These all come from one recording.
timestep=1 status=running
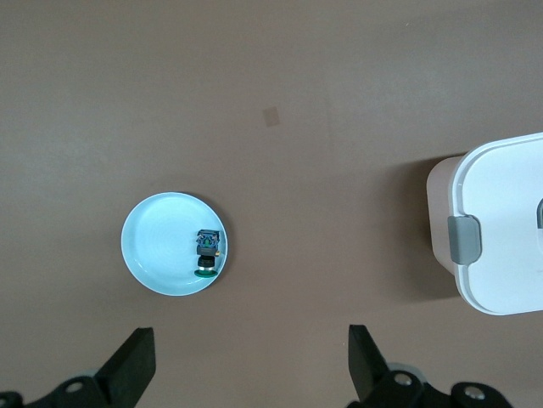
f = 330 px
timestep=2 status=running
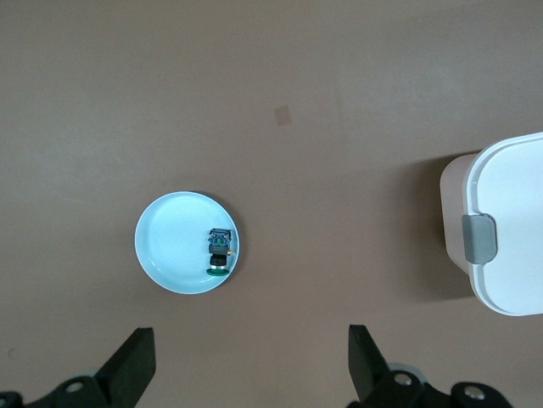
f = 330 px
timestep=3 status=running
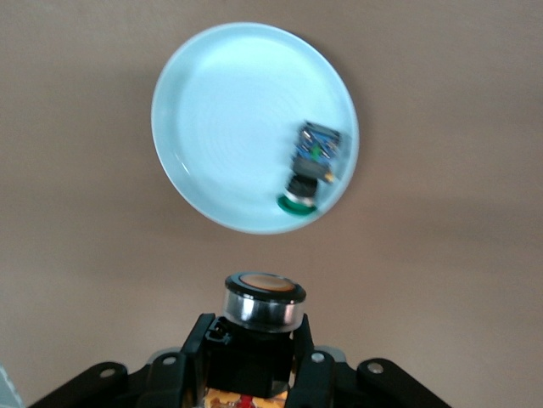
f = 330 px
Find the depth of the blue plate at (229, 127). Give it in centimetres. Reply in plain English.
The depth is 30.3 centimetres.
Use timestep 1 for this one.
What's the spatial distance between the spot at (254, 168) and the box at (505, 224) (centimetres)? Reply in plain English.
My estimate is 37.2 centimetres.
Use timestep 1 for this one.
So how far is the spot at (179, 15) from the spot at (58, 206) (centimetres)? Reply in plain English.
The distance is about 38.8 centimetres.
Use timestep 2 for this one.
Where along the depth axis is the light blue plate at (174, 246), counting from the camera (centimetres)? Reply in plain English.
That's 59.1 centimetres.
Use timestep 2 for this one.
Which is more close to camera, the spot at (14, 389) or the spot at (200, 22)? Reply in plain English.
I'd say the spot at (200, 22).
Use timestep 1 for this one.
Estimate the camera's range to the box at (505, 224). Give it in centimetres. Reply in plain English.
It's roughly 42.1 centimetres from the lens.
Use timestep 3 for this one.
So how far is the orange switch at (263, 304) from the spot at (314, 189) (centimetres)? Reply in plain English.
18.0 centimetres
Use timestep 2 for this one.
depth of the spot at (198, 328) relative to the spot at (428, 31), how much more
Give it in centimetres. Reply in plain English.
I'd say 9.4 centimetres.
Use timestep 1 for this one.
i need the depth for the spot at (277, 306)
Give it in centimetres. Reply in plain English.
60.2 centimetres.
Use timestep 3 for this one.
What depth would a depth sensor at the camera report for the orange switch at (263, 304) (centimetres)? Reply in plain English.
It's about 12.6 centimetres away.
